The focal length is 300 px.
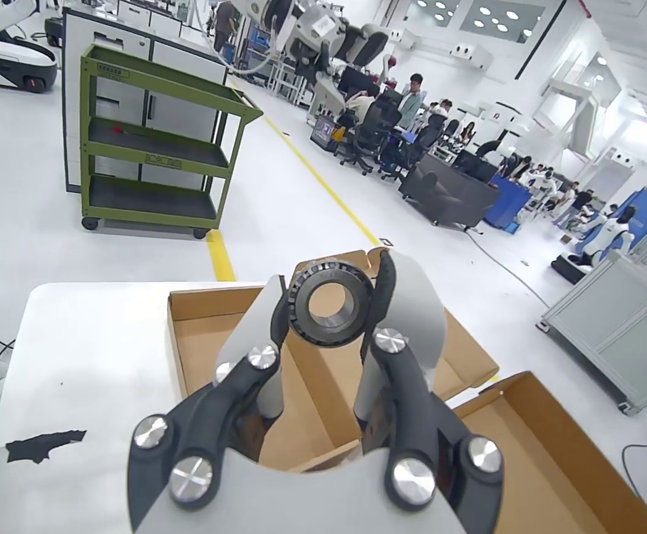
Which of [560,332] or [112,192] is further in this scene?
[560,332]

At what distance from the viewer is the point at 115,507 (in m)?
0.30

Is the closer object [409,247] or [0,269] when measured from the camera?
[0,269]

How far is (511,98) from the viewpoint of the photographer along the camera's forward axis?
5280 mm

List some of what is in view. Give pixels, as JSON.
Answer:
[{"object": "tapered roller bearing", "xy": [331, 307]}]

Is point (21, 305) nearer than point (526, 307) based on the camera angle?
Yes

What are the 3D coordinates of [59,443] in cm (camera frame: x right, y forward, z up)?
(-25.7, 25.8, -17.1)

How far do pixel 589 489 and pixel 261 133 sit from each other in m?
3.84

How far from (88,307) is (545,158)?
6471 millimetres

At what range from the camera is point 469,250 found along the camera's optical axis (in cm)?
326.2

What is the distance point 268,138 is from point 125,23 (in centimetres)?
231.0

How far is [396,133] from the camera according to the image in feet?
13.00

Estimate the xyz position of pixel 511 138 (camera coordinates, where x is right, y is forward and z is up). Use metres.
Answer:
(1.859, 2.902, 1.270)

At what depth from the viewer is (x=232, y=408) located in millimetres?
72

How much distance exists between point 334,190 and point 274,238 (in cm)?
127.0

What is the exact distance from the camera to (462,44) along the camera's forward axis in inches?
223.81

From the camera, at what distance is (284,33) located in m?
0.34

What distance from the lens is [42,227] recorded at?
50.20 inches
